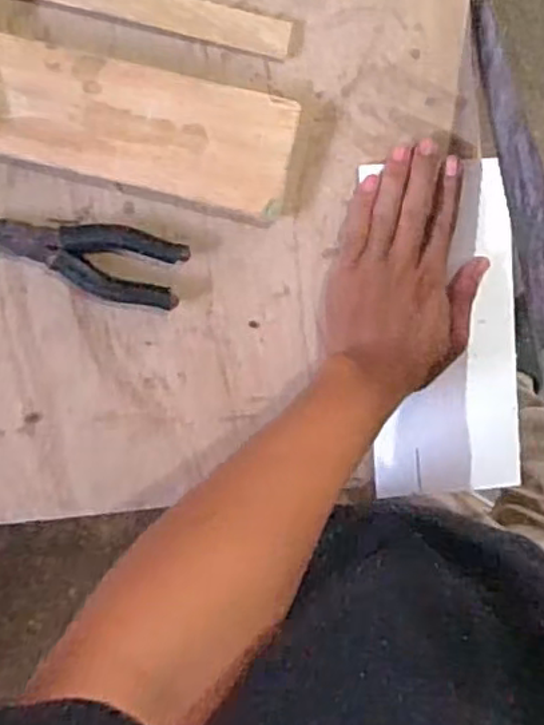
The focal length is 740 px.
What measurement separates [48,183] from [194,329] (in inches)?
5.85

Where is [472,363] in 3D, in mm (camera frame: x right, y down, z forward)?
(155, -1, 569)

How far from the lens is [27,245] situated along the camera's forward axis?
1.858ft

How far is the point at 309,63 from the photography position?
513 millimetres

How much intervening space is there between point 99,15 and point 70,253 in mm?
172

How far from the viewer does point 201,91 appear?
1.667 ft

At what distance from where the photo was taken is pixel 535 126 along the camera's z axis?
3.958ft

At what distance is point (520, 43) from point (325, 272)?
2.772 ft

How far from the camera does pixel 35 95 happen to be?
1.693 feet

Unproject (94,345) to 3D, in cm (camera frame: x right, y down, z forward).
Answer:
(-12.6, -1.9, 58.7)

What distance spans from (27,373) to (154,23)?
0.273 metres

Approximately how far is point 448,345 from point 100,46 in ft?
1.076

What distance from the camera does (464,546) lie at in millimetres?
508

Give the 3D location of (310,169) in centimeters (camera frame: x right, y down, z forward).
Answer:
(2.8, -14.4, 53.8)

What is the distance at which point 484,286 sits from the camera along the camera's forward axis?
1.798ft

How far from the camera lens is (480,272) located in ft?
1.737

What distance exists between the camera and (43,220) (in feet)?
1.843
